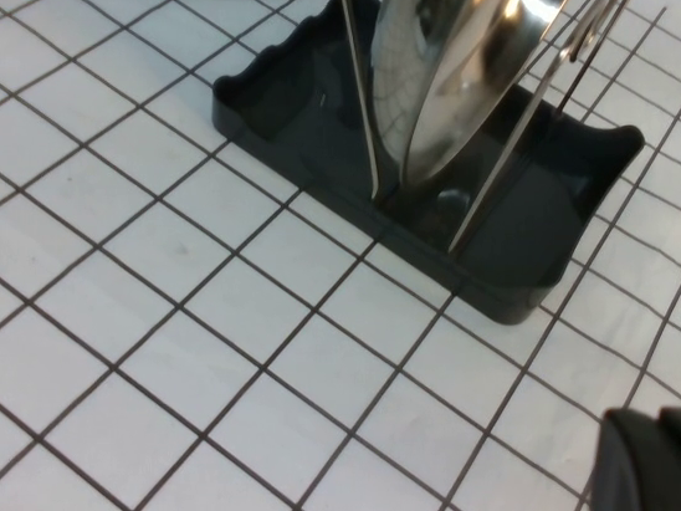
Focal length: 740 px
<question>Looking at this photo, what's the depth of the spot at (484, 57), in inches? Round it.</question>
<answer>Roughly 11 inches from the viewpoint.</answer>
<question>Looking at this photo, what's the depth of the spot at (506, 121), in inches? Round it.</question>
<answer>Roughly 18 inches from the viewpoint.</answer>
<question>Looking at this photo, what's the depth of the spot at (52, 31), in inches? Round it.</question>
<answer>Roughly 17 inches from the viewpoint.</answer>
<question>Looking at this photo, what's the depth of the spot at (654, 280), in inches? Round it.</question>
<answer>Roughly 16 inches from the viewpoint.</answer>
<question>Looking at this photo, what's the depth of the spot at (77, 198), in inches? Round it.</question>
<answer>Roughly 14 inches from the viewpoint.</answer>
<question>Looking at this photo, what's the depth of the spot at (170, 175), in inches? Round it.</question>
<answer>Roughly 15 inches from the viewpoint.</answer>
